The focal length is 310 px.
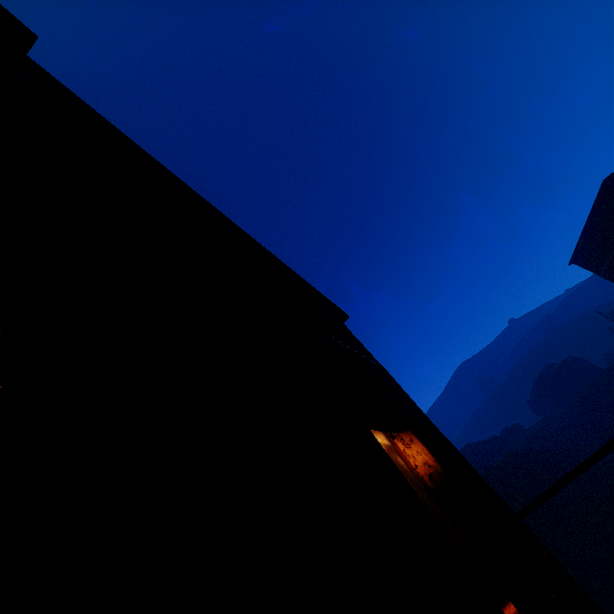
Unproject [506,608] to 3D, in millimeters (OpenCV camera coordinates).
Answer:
(2710, 4108, 4180)

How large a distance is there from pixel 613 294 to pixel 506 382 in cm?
3818

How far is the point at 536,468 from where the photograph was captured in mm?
25734

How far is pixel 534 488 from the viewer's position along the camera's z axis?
75.9 feet

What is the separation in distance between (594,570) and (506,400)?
62.1 meters

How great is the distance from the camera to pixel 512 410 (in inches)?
2653

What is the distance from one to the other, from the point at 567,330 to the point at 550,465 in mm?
54001

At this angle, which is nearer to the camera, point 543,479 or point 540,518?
point 540,518

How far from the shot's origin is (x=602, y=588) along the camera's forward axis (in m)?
15.1

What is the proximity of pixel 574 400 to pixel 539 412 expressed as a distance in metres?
14.5

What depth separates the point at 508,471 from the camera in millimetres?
26703

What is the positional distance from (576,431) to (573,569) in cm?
2346

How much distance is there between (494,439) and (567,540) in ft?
91.0

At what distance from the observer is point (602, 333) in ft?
193

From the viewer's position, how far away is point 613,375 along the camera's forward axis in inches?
1363

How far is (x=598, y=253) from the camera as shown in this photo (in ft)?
72.3

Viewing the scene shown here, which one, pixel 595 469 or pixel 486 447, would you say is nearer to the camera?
pixel 595 469

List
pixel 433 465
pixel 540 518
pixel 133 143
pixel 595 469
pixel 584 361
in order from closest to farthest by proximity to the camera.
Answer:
pixel 433 465 → pixel 133 143 → pixel 540 518 → pixel 595 469 → pixel 584 361

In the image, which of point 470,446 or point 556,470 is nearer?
point 556,470

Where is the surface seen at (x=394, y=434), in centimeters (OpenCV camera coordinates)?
(111, 161, 389)

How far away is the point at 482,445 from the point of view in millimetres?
42125

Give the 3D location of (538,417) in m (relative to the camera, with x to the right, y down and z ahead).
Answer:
(45.56, 21.79, 60.38)

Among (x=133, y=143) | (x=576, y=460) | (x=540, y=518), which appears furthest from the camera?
(x=576, y=460)
